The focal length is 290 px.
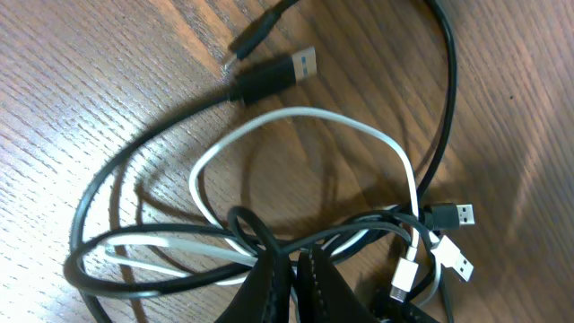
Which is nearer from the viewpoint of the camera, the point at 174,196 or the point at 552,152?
the point at 174,196

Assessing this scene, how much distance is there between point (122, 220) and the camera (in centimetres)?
14.2

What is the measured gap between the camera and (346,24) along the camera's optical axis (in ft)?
0.470

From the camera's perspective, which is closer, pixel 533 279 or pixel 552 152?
pixel 552 152

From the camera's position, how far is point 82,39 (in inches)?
4.69

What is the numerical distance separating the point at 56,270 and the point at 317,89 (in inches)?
6.20

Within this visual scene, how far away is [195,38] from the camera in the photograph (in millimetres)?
129

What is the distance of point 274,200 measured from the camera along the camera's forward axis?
0.521ft

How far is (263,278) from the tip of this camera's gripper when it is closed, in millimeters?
24

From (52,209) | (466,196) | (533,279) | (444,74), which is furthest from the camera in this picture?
(533,279)

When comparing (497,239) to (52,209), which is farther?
(497,239)

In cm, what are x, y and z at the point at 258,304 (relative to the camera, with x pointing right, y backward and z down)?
(-0.7, -6.2, 3.1)

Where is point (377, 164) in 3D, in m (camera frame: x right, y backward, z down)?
(0.050, -0.168, 0.002)

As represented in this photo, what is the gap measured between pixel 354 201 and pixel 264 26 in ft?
0.348

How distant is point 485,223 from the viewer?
0.202 m

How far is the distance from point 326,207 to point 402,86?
7.9cm

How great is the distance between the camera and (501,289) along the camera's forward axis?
22.5 cm

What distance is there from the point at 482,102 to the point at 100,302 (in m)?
0.243

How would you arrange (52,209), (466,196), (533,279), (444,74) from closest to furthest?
1. (52,209)
2. (444,74)
3. (466,196)
4. (533,279)

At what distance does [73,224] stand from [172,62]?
89 millimetres

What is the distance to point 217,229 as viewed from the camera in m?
0.151

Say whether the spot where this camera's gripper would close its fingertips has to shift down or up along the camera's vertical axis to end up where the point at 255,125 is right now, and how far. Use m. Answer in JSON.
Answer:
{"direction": "up", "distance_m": 0.052}

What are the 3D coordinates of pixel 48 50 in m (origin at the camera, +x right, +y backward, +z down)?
(-0.098, -0.117, -0.045)

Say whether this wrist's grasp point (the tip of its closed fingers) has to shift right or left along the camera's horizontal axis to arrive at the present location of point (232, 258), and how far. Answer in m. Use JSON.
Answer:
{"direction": "left", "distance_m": 0.029}

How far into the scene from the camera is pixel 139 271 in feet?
0.496

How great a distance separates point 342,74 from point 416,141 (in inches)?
2.43

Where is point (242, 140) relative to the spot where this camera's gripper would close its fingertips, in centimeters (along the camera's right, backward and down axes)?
(-2.3, -5.1, -4.4)
